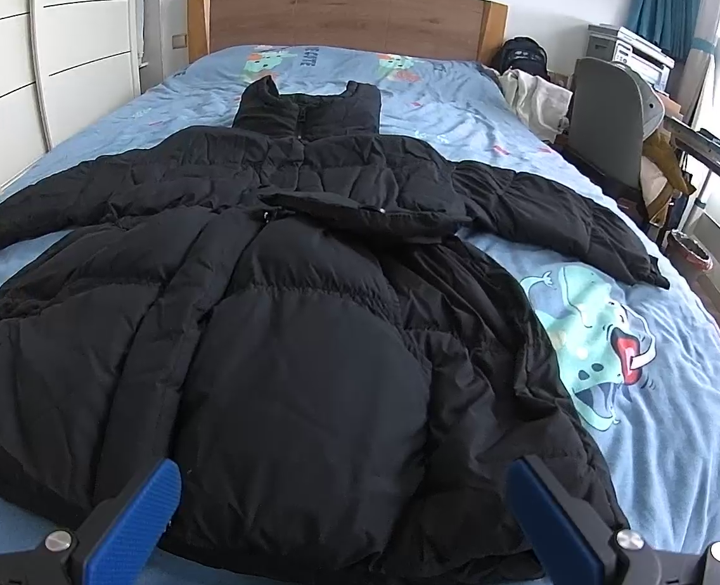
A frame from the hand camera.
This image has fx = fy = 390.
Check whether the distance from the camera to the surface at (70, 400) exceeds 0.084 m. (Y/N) Y
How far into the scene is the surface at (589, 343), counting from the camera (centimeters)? 34.2 cm
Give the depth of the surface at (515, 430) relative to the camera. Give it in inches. 8.4 in
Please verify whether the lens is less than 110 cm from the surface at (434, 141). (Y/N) Y
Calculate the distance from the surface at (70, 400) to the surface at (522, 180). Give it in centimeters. 60.5 cm
